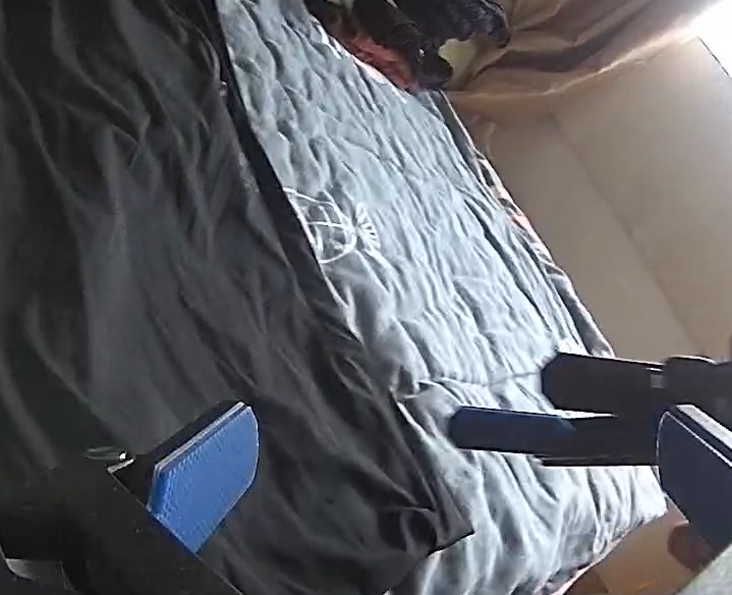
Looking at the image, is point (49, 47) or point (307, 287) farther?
point (307, 287)

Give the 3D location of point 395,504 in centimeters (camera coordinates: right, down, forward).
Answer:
(1.2, 9.3, 33.4)

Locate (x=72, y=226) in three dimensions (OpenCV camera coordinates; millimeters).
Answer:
(-106, -23, 259)

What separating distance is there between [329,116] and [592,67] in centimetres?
106.6

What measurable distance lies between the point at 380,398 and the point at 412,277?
0.187 metres

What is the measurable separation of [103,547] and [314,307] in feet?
1.083

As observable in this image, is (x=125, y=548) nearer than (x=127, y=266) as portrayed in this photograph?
Yes

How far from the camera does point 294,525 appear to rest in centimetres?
29.0

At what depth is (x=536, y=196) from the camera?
1648 millimetres

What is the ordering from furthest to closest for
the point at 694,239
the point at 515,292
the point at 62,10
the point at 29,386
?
the point at 694,239 > the point at 515,292 > the point at 62,10 > the point at 29,386

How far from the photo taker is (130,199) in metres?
0.310

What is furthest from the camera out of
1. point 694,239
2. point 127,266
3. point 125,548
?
point 694,239

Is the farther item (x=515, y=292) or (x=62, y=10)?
(x=515, y=292)

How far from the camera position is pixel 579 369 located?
0.769 ft

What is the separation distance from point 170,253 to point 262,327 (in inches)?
2.28

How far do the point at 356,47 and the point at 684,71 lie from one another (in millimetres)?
1029

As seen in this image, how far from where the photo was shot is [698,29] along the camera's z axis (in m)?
1.471

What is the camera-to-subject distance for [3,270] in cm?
23.9

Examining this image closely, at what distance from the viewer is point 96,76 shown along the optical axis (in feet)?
1.095

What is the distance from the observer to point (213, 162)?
386 millimetres

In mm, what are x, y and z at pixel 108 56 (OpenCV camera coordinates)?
(-129, -115, 347)

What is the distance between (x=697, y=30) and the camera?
1.489 meters

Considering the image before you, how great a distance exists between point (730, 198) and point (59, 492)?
1607 millimetres
